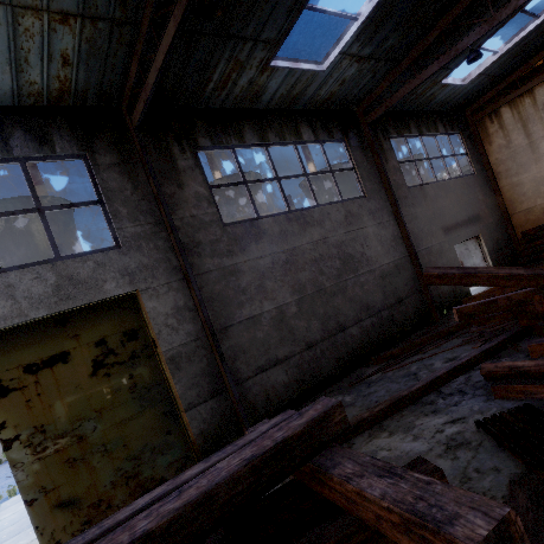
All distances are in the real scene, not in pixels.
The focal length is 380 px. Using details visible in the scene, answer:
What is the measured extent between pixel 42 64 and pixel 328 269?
768cm

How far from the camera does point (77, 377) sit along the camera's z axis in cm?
722

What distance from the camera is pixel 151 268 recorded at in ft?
27.1

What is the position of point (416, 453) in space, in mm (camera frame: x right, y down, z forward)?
(2049, 2570, 5090)

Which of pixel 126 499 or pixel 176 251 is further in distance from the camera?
pixel 176 251

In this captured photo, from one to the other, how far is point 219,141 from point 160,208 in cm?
263

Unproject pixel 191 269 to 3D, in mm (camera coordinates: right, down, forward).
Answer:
(-1733, -20, 8447)

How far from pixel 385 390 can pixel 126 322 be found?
567 centimetres

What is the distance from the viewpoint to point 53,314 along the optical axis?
7.32 meters

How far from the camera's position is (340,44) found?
390 inches

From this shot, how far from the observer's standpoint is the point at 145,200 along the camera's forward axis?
28.1 feet

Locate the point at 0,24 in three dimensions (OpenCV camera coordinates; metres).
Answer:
(-4.08, -3.72, 6.26)

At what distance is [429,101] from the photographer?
15308 mm

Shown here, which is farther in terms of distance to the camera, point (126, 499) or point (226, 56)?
point (226, 56)

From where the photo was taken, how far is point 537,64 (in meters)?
15.5

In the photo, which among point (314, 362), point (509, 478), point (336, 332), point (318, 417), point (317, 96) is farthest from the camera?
point (317, 96)

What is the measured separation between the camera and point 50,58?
7.11 meters

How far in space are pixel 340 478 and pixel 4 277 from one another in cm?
704

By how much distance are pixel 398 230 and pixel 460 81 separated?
6.99 meters

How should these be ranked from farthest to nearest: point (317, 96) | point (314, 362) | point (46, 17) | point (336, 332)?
point (317, 96), point (336, 332), point (314, 362), point (46, 17)

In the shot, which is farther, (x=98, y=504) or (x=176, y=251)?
(x=176, y=251)

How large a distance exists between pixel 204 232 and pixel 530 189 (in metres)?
15.5

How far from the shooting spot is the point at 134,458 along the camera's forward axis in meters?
7.33
